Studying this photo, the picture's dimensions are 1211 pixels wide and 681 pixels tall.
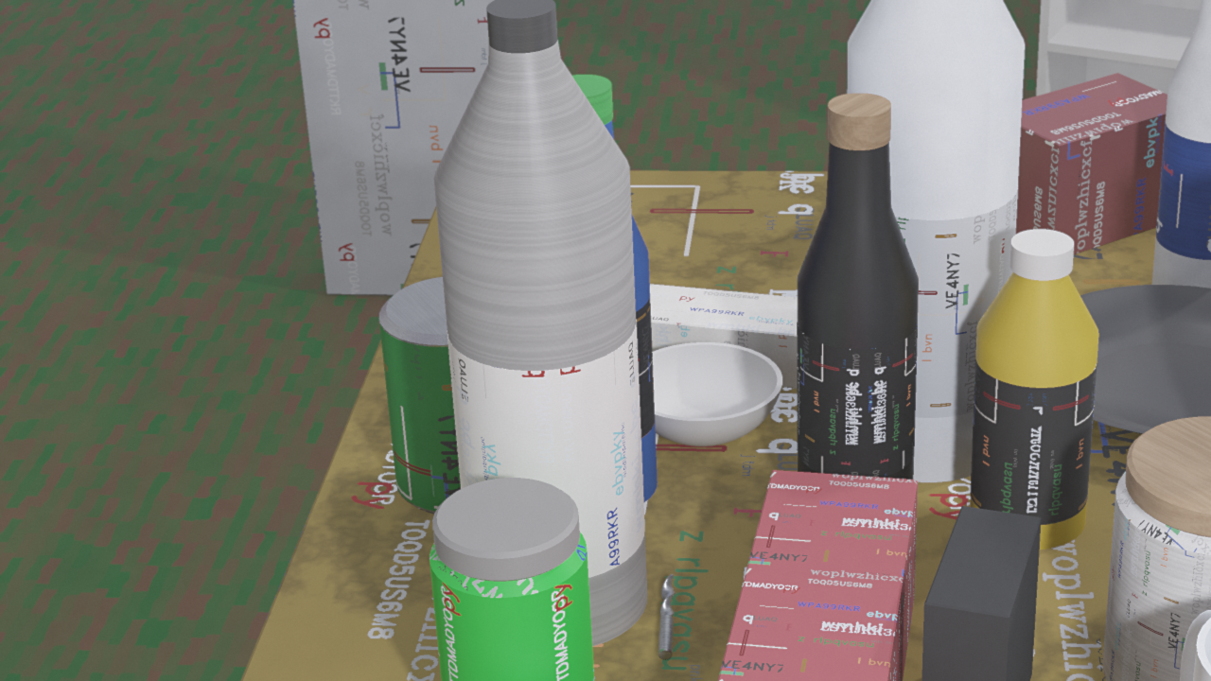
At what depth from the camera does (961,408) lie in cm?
116.6

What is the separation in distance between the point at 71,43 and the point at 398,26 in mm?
1283

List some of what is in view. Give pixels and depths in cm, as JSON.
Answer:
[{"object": "jar", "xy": [511, 584], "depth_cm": 94.4}, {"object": "bottle", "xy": [1035, 392], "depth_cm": 108.1}]

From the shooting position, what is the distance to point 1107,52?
2.943m

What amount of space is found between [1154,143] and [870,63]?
389 millimetres

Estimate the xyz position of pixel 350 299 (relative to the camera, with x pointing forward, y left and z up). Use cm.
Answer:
(291.2, 33.5, 5.4)

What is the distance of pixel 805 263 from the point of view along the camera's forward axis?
108.9 cm

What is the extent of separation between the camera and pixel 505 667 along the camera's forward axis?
3.148 feet

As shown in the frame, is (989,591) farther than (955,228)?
No

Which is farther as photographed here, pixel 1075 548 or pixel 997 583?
pixel 1075 548

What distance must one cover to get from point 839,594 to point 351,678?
242 millimetres

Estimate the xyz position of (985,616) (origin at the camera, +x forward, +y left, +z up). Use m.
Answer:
(0.930, -0.160, -0.116)

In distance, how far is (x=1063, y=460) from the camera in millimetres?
1102

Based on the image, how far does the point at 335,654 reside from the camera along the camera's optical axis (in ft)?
3.516

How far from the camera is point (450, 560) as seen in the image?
0.948 m

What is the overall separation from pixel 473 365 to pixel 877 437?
223 millimetres

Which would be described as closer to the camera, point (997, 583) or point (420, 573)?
point (997, 583)

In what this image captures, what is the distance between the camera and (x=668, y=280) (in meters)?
1.410
